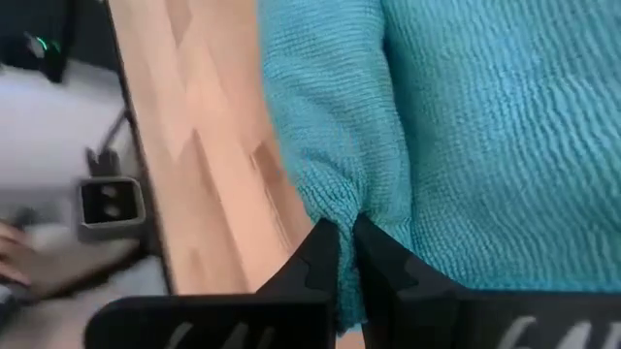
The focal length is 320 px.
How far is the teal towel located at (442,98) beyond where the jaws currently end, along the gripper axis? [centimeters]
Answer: 0.7 centimeters
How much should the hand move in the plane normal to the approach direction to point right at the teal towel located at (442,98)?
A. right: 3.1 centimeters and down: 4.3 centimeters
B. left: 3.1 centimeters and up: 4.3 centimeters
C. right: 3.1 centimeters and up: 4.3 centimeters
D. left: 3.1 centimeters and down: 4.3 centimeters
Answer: C. right: 3.1 centimeters and up: 4.3 centimeters
